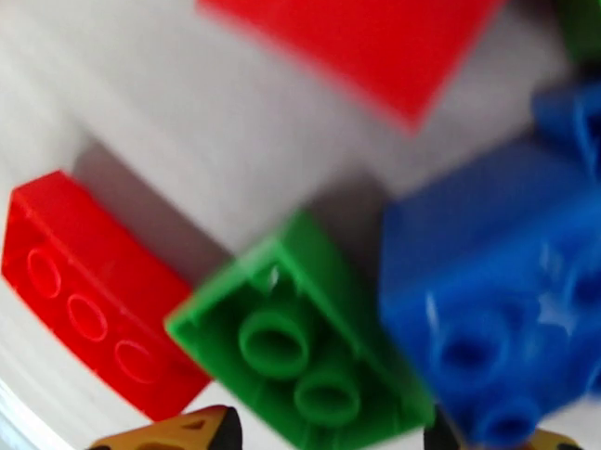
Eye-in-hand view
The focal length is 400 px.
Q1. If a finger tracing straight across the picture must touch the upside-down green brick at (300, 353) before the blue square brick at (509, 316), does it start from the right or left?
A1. Left

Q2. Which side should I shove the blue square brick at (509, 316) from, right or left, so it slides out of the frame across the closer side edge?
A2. Left

